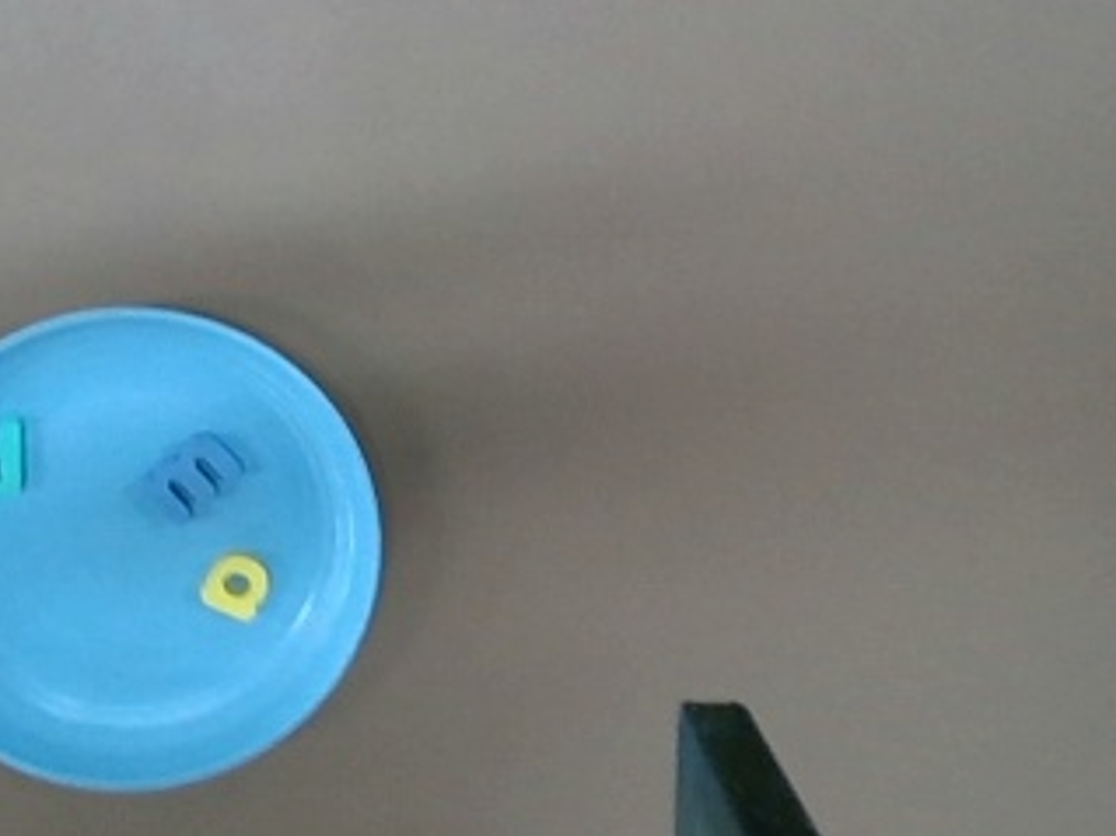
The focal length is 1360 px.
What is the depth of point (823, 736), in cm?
60.3
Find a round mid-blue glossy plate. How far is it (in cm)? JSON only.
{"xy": [127, 519], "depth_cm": 55.3}
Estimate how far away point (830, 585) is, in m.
0.595
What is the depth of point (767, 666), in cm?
59.6
